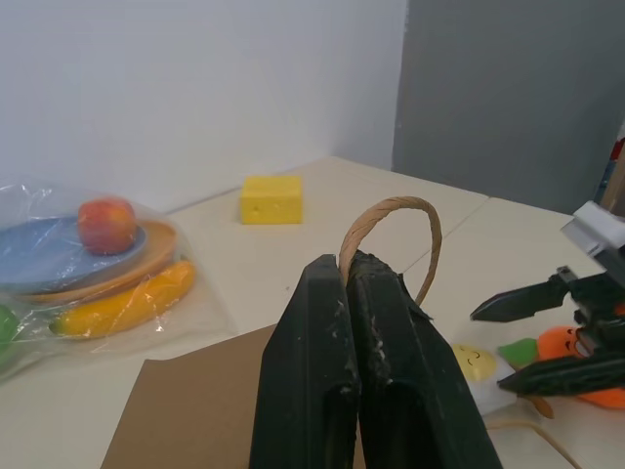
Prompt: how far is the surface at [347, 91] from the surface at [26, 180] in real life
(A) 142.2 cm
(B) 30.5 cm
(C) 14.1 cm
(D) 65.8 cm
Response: (D)

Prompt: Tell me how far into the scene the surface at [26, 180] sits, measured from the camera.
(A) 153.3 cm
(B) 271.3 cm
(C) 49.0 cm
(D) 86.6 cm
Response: (C)

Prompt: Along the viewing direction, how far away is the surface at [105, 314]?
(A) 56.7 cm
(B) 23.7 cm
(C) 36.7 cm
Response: (C)

